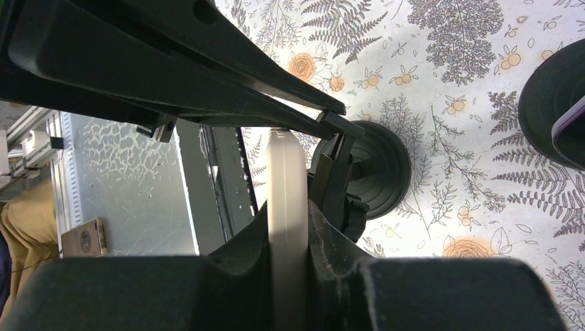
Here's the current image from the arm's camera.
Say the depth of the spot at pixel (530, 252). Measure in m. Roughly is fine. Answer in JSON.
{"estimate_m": 0.27}
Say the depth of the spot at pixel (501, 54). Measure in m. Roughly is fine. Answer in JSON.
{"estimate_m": 0.28}
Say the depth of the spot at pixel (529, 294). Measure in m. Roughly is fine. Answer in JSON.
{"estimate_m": 0.03}
